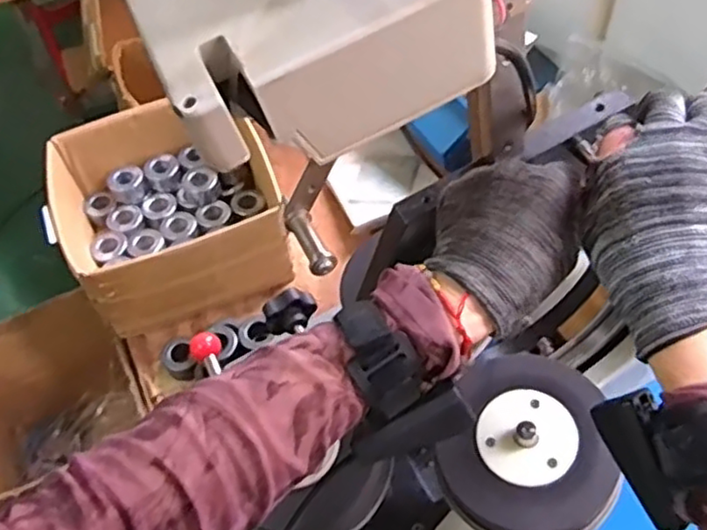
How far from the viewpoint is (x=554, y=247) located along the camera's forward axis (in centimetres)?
36.7

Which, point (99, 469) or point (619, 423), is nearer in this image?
point (99, 469)

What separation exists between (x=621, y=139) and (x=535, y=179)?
0.164 ft

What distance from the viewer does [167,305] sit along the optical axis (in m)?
1.05

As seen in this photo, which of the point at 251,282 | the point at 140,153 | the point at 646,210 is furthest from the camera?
the point at 140,153

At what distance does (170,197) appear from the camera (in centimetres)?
119.7

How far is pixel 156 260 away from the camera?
0.97 metres

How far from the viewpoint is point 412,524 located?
626 mm

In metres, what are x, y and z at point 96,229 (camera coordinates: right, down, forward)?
(-0.453, -0.062, 1.190)

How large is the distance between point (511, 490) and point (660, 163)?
26.2 centimetres

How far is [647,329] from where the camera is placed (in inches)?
13.21

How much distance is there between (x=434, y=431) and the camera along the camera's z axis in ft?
1.27

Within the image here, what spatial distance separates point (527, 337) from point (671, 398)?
343 millimetres

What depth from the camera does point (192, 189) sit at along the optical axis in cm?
117.8

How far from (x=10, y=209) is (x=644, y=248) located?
90.82 inches

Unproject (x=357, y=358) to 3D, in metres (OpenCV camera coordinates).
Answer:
(0.002, 0.048, 0.349)

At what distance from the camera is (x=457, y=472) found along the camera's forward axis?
1.644 feet

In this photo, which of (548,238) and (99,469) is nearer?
(99,469)

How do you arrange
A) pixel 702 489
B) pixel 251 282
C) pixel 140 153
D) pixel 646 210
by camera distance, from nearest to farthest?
1. pixel 702 489
2. pixel 646 210
3. pixel 251 282
4. pixel 140 153

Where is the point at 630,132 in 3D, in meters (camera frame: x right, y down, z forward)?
(0.150, -0.072, 0.366)

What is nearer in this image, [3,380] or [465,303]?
[465,303]

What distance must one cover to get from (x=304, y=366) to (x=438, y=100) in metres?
0.15

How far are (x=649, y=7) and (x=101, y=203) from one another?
3.030 ft
